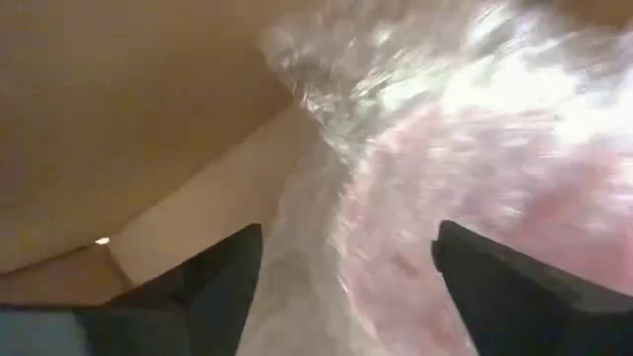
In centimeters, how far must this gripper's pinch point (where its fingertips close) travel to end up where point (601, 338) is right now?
6.8

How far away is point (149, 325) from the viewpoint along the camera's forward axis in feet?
0.155

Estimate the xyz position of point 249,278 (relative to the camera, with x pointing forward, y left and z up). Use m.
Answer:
(0.093, 0.019, -0.029)

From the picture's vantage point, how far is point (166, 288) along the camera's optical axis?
0.062m

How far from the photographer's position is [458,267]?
3.59 inches

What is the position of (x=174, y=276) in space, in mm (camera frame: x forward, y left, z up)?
(67, 30, -20)

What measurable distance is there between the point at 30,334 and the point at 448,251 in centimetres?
9.5

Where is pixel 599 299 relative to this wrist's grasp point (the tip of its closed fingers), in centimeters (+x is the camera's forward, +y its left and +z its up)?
(-5.0, -4.2, -0.4)

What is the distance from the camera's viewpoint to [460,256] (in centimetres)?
9.0

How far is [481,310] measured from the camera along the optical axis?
0.268 ft

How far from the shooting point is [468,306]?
0.286ft

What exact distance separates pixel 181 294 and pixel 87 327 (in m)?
0.024

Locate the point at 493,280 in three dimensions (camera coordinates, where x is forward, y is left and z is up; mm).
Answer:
(76, -42, -24)

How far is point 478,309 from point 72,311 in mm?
86

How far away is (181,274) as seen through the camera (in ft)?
0.222

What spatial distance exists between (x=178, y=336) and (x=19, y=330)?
24 millimetres

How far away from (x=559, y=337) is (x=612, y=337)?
0.034ft

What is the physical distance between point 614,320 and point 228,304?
0.073 m

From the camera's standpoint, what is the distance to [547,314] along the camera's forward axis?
6.1 cm

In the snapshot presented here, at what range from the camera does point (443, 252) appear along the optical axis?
3.95 inches
